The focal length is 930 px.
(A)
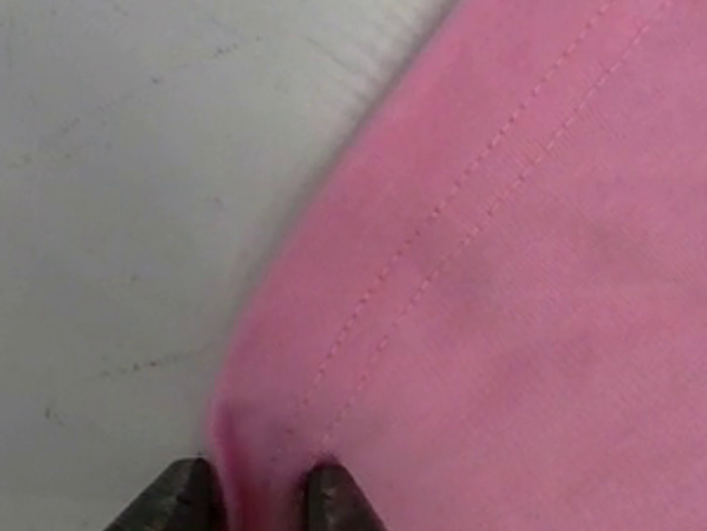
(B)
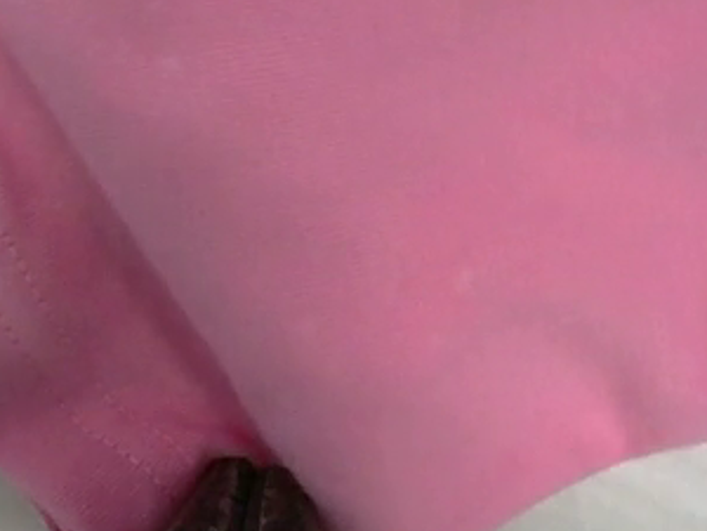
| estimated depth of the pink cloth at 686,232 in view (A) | 0.144 m. |
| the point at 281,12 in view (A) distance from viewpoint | 0.137 m. |
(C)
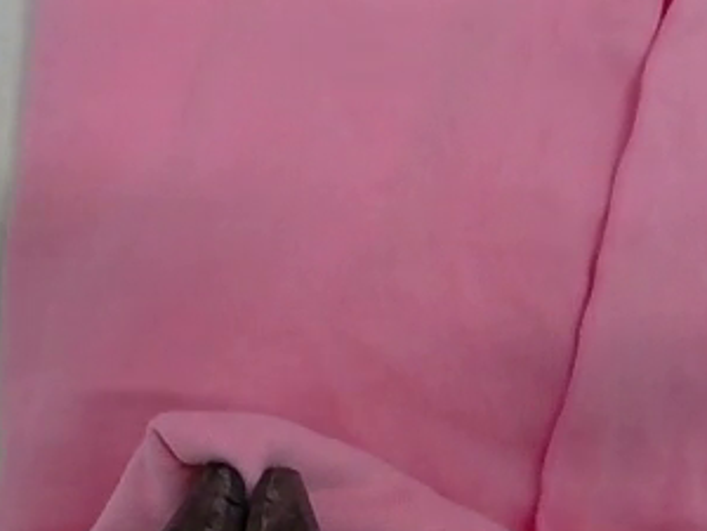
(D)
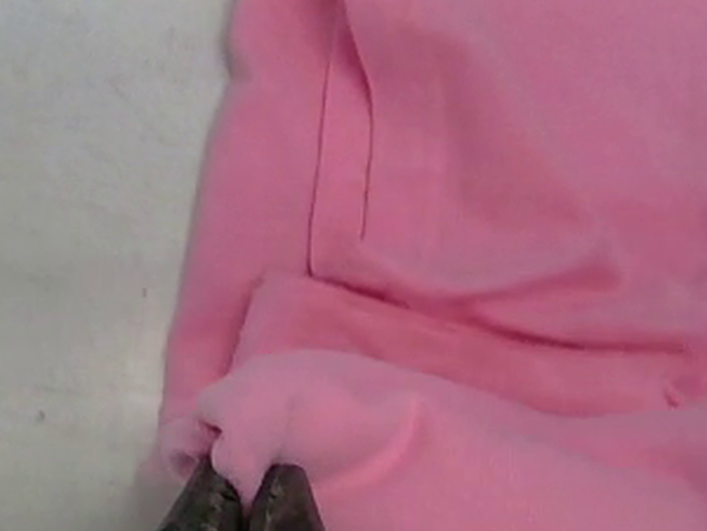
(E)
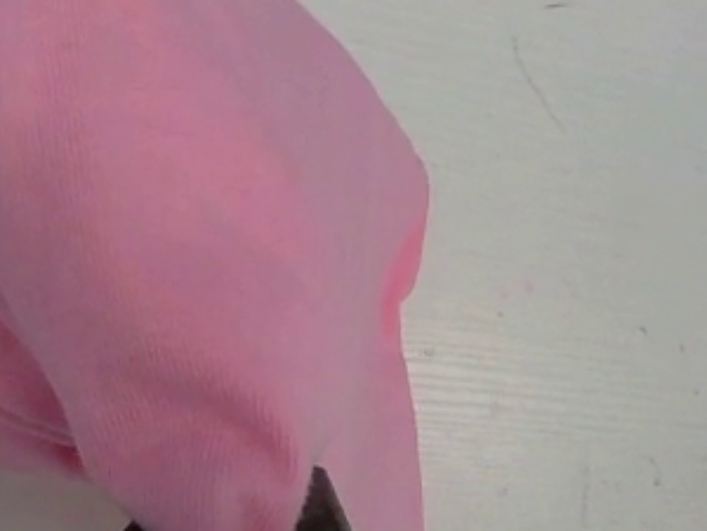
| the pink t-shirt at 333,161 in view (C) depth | 0.197 m. |
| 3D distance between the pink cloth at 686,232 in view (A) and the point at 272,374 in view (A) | 0.067 m. |
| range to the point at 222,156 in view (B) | 0.120 m. |
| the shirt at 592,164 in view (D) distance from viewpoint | 0.288 m. |
